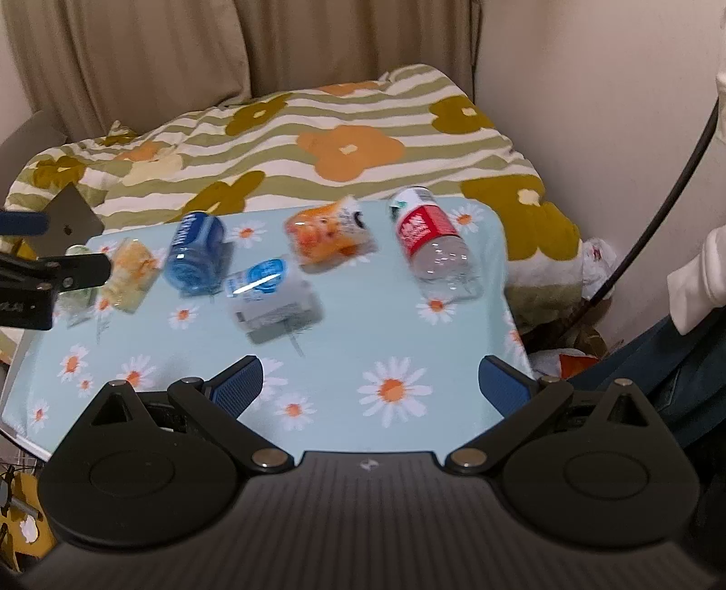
Need depth of the orange pouch @ (331, 236) from the camera. (Unit: mm) Number only.
Answer:
357
Figure out whether the red label @ (425, 224) or the point at (400, 98) is nearer the camera.
Answer:
red label @ (425, 224)
In terms of distance to the camera, which is greater: the blue lid @ (268, 295) or the yellowish packet @ (132, 272)?
Answer:
yellowish packet
Distance of the blue cup @ (195, 254) from the lens in mm? Number only.
Answer:
340
